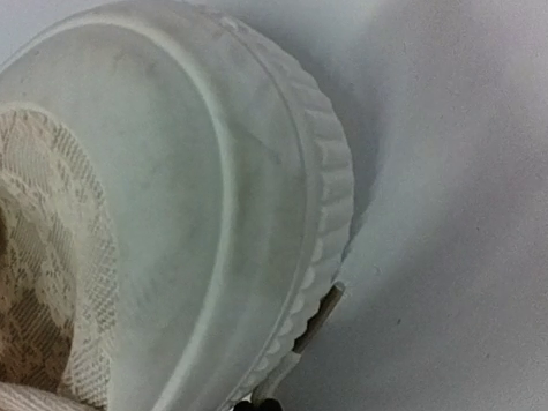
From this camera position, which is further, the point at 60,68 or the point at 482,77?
the point at 482,77

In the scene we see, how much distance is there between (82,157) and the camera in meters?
0.054

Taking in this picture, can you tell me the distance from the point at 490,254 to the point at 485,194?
0.047 ft

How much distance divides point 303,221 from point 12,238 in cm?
6.5

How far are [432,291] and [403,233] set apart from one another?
0.051ft

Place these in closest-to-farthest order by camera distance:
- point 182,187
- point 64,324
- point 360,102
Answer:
point 182,187
point 64,324
point 360,102

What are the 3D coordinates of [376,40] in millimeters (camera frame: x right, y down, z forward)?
(26, -42, 94)

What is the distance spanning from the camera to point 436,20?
0.090 meters

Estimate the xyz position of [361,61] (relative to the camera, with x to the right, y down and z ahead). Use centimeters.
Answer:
(2.2, -3.6, 9.5)

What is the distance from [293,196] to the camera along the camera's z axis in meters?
0.063

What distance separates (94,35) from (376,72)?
0.219 ft

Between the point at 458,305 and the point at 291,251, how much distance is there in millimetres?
49

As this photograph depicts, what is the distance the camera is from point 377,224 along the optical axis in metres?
0.091

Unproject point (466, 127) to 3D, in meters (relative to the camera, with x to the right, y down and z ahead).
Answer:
(0.047, -0.019, 0.087)

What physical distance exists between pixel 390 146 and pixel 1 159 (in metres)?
0.084

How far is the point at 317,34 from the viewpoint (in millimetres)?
98

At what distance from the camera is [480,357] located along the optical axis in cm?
8.3

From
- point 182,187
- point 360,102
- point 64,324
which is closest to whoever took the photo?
point 182,187

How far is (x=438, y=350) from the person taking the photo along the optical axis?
8.6cm

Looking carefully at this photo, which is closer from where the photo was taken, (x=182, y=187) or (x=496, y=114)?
(x=182, y=187)

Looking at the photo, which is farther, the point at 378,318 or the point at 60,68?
the point at 378,318

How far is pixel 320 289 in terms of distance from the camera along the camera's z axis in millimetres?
75

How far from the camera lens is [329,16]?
3.84 inches
